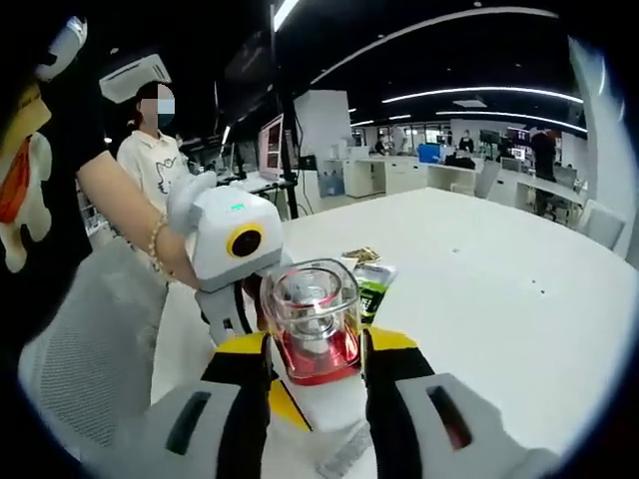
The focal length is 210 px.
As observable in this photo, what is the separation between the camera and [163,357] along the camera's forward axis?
0.216m

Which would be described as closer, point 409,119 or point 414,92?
point 414,92

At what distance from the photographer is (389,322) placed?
0.846ft

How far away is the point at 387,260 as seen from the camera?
0.406 meters

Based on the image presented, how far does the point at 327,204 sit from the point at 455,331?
138.05 inches

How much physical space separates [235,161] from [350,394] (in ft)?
5.332

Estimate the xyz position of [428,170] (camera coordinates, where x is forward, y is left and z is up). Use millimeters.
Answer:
(2229, -1375, 858)

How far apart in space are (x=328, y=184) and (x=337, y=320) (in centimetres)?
418.6

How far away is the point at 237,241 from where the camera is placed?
0.424ft

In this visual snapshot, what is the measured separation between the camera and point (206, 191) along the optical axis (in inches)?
5.27

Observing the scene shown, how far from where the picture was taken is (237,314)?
5.64 inches

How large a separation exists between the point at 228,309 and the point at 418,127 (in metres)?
6.169

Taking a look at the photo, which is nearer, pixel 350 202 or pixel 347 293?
pixel 347 293

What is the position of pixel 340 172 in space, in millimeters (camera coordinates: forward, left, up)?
(4027, -481, 1349)

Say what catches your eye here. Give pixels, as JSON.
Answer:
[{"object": "beaded bracelet", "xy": [153, 243]}, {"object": "small clear wrapper", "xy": [344, 458]}]

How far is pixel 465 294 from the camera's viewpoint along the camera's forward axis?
26.8 cm

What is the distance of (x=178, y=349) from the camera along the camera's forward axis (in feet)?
0.773

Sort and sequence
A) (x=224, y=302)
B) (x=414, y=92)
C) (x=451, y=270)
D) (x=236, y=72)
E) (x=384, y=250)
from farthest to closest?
(x=414, y=92), (x=236, y=72), (x=384, y=250), (x=451, y=270), (x=224, y=302)
